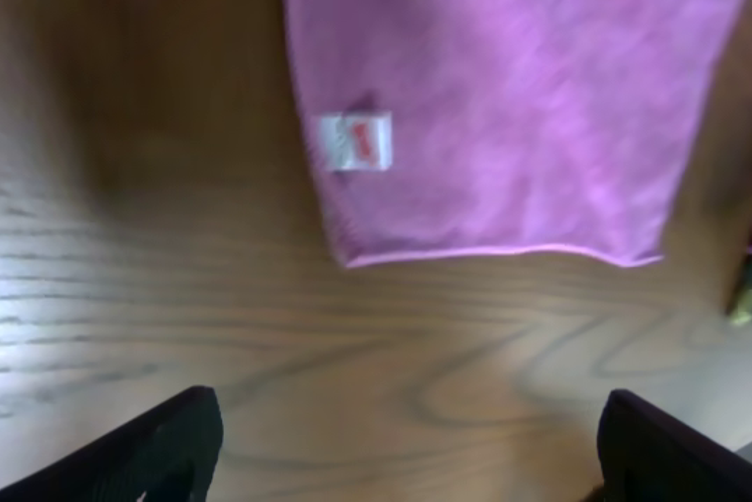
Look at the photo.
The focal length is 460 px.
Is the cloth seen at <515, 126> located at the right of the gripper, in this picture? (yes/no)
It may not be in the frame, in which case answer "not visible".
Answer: yes
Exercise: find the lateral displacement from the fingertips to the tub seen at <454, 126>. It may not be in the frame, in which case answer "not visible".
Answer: not visible
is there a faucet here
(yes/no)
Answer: no
